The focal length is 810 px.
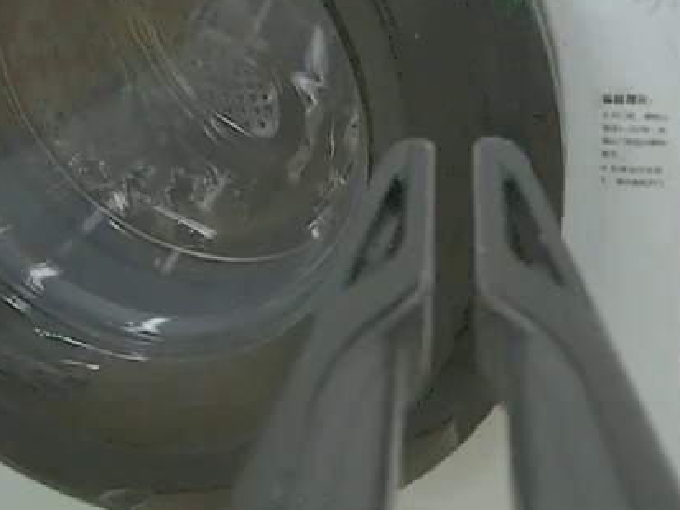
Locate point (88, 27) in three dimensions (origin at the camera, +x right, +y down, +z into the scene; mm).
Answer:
(-147, -133, 475)

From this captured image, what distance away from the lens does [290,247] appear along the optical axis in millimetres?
495

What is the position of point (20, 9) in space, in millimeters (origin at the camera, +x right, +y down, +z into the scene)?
(-187, -144, 479)

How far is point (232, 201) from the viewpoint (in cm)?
50.5

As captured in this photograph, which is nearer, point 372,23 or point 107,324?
point 372,23

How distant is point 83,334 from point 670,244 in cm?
35.8

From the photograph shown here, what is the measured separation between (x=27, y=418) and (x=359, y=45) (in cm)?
33.1

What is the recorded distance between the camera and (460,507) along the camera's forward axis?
503mm

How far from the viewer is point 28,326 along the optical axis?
0.536 meters

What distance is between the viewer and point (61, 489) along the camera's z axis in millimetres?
559

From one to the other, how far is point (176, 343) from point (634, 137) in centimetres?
30.6

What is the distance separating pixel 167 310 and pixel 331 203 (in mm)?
139

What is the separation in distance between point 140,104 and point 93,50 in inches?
1.64

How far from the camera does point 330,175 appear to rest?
468 mm

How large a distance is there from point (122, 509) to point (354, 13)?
1.177 feet

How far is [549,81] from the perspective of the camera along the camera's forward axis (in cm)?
31.6

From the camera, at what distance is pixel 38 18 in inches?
18.95

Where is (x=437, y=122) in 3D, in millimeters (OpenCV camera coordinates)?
(42, -58, 348)

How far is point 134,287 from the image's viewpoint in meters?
0.551

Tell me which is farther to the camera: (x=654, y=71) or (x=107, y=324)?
(x=107, y=324)
